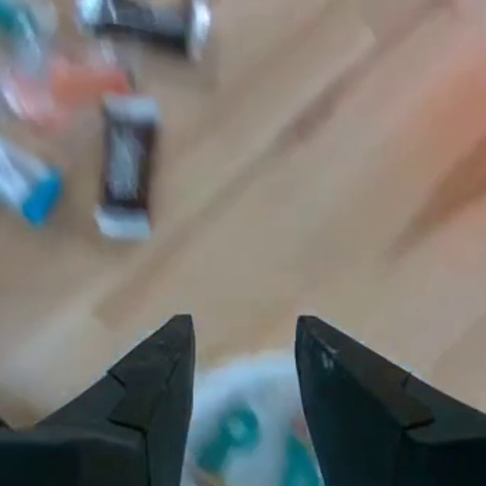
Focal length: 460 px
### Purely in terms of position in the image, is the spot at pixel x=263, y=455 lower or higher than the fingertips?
lower

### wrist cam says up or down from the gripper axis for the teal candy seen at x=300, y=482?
down

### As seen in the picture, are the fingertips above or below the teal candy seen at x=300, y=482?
above

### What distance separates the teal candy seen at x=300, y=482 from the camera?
294 millimetres

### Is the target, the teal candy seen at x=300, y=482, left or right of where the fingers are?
right

